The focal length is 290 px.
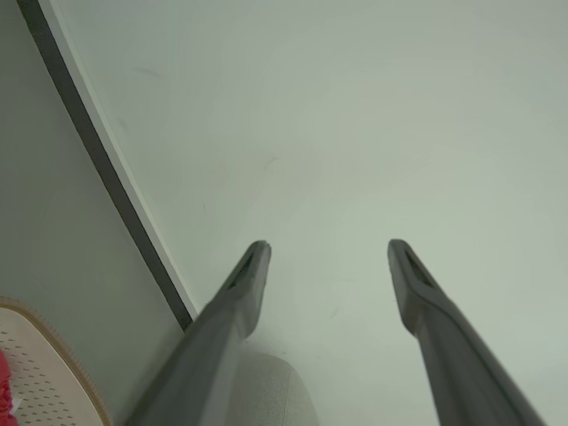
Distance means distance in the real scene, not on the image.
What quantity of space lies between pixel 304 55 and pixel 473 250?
0.558 metres

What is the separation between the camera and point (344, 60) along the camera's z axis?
1.683ft

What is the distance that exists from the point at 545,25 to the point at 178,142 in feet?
2.320

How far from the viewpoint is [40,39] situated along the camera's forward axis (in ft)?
1.858

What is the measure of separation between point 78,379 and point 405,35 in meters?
0.720

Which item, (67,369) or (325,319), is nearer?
(67,369)

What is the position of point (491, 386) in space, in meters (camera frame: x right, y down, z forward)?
(0.040, 0.034, 0.049)

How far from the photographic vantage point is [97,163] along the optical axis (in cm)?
66.3

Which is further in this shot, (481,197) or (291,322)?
(291,322)

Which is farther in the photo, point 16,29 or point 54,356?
point 16,29

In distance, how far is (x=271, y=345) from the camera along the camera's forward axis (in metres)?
0.832

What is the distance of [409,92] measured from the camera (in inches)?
20.31

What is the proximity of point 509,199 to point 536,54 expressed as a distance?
277mm

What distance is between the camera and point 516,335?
69.5cm

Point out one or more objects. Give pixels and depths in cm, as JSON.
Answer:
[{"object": "basket", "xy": [42, 367], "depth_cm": 38.3}]

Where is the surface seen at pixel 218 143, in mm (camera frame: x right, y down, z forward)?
(-131, -140, 608)

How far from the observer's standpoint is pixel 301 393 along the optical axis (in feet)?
2.148

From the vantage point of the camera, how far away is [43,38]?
565 mm
